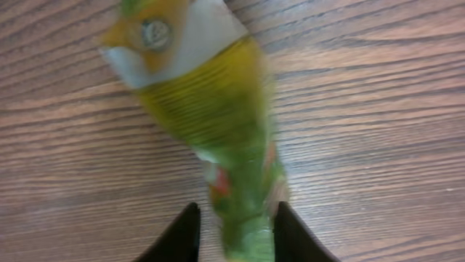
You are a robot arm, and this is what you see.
- The green packet within 41 millimeters of the fingers' ends? Return a boolean.
- false
